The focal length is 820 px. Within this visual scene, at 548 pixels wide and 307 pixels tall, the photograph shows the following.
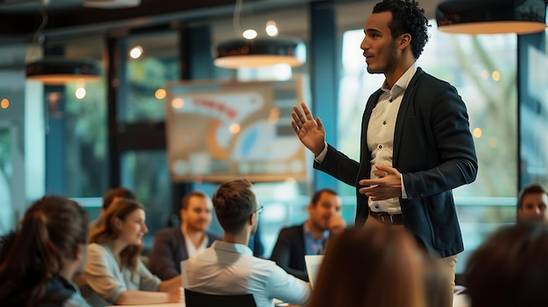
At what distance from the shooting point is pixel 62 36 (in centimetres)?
952

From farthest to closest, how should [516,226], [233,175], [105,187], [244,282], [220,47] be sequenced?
[105,187]
[233,175]
[220,47]
[244,282]
[516,226]

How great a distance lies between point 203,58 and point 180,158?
1117mm

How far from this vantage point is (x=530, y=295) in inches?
44.4

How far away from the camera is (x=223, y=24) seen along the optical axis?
26.8 ft

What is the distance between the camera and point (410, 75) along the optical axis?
2.62m

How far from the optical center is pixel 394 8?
262 centimetres

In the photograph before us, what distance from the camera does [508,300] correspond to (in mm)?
1138

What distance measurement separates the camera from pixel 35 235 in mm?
2270

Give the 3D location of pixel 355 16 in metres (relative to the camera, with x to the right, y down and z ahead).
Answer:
(0.72, -1.21, 7.20)

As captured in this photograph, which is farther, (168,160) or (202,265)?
(168,160)

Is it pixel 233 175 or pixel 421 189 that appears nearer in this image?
pixel 421 189

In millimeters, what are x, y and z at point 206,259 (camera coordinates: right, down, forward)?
(-279, 436, 3373)

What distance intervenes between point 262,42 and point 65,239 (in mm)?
3750

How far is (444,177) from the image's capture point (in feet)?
7.85

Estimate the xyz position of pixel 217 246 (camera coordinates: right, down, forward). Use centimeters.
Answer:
(-23, 38, 340)

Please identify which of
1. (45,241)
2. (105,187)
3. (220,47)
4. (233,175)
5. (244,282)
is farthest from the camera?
(105,187)

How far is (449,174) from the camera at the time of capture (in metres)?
2.40

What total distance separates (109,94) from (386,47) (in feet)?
22.6

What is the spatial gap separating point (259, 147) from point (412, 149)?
5.05 m

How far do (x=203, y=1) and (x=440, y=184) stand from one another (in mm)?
5688

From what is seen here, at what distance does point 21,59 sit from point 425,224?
797 centimetres

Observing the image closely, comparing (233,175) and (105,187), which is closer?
(233,175)
